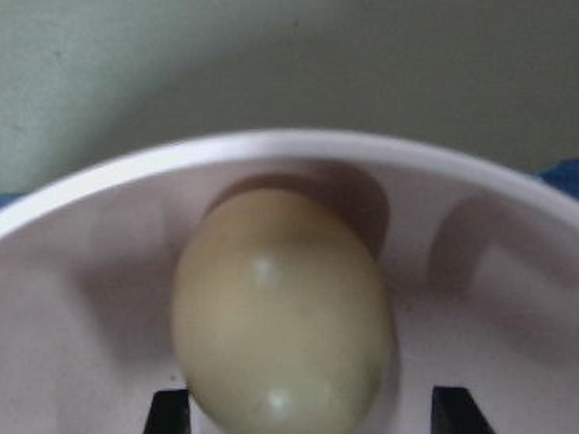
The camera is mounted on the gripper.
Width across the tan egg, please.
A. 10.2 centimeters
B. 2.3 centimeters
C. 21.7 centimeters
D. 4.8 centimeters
D.
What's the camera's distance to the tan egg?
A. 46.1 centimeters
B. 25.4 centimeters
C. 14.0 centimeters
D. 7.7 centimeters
C.
